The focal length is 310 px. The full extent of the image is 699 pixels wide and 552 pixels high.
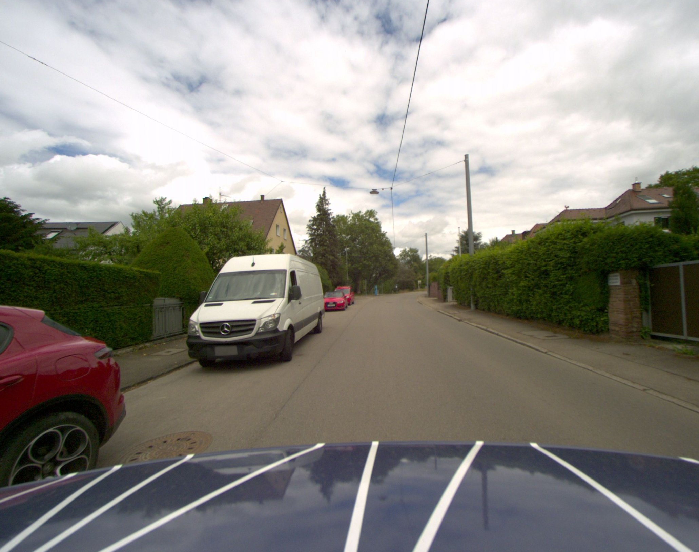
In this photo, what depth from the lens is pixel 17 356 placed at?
7.93 ft

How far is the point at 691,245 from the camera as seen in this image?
6.64 meters

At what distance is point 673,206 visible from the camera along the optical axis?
8.60 meters

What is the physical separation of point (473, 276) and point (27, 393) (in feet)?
55.6

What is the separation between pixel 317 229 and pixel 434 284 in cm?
1612

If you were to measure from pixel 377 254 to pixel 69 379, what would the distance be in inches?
1948

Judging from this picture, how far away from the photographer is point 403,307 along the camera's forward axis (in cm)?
2533

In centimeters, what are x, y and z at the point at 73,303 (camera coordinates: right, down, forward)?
(-558, 59, 681)

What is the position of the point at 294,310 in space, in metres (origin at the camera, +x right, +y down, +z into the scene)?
(-1.30, 0.84, 7.59)

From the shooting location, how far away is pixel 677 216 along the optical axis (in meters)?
8.39

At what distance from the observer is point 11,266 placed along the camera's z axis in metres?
5.75

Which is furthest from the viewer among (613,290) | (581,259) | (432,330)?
(432,330)

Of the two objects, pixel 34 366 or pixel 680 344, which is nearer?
pixel 34 366

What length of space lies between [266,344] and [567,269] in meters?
8.15

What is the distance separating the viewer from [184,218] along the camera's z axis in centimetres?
1461

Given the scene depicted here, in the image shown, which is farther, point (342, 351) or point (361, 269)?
point (361, 269)

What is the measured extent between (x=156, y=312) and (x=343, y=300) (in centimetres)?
1369

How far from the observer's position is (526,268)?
10.3 meters

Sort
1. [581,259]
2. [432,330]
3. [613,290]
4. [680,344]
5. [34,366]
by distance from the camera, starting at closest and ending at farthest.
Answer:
[34,366] < [680,344] < [613,290] < [581,259] < [432,330]

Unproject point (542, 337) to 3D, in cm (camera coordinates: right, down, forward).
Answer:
(597, 188, 892)

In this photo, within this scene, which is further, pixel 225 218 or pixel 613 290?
pixel 225 218

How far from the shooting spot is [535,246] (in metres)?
9.84

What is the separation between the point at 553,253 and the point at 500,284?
437 centimetres
